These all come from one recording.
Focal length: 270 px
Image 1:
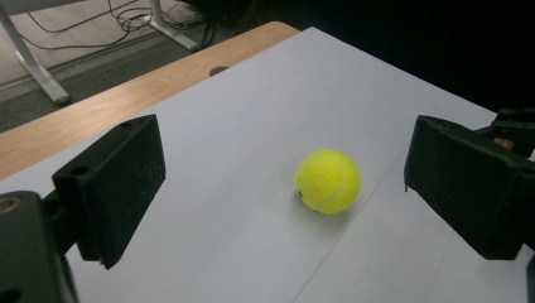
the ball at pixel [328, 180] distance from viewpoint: 26.0 centimeters.
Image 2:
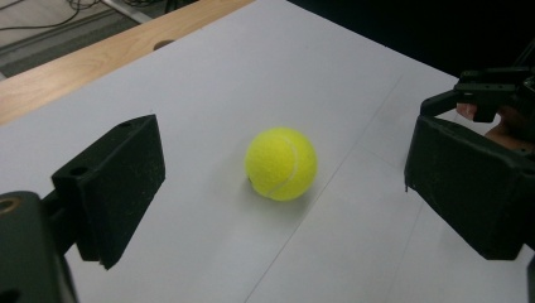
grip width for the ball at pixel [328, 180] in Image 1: 6.4 centimeters.
